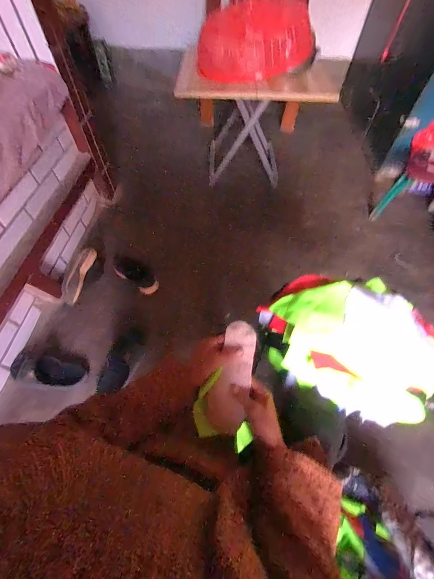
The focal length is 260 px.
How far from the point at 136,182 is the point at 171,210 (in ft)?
0.75

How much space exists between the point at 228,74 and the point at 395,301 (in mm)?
1162

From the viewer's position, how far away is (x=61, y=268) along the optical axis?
1153 millimetres

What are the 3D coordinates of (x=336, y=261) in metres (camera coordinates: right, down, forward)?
(0.682, -0.158, 1.457)

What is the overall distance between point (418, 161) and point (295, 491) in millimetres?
1602

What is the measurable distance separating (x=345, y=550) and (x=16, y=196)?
1.43m

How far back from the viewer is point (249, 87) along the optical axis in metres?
1.12

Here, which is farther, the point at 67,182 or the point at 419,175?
the point at 419,175

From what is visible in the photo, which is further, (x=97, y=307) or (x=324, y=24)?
(x=324, y=24)

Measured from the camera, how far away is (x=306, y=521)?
13.95 inches

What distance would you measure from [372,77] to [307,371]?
6.511ft

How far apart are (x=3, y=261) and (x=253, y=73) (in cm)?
121.4

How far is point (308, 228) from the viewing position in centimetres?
152.5

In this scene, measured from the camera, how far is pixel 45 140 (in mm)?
970

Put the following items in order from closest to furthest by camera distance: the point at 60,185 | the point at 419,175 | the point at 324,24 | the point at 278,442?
1. the point at 278,442
2. the point at 60,185
3. the point at 419,175
4. the point at 324,24

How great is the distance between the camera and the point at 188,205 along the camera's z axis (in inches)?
58.06

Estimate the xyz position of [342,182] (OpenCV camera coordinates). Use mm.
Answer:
(864, -736, 1766)

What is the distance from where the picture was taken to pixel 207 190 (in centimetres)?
147.2

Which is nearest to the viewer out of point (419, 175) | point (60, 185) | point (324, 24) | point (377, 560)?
point (377, 560)

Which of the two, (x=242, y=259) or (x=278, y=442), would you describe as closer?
(x=278, y=442)

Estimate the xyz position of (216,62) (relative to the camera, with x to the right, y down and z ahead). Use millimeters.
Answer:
(-1, -970, 1091)

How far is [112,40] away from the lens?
1.42 m

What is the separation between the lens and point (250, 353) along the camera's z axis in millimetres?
475
